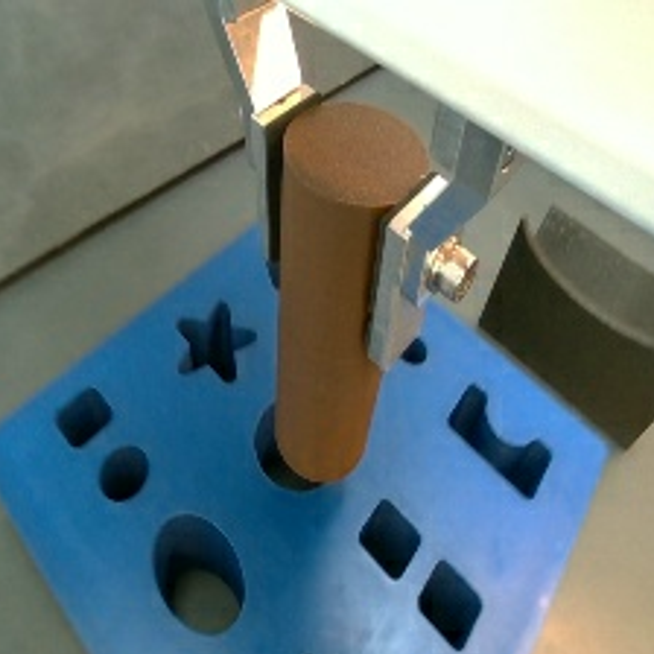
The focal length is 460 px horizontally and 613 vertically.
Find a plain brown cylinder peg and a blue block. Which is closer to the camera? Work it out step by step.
Plain brown cylinder peg: pixel (345, 164), depth ≈ 12.5 cm
Blue block: pixel (407, 597), depth ≈ 19.7 cm
Comparison: 12.5 < 19.7
Closer to the camera: plain brown cylinder peg
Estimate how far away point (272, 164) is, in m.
0.139
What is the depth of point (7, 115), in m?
0.322
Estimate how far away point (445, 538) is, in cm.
21.2
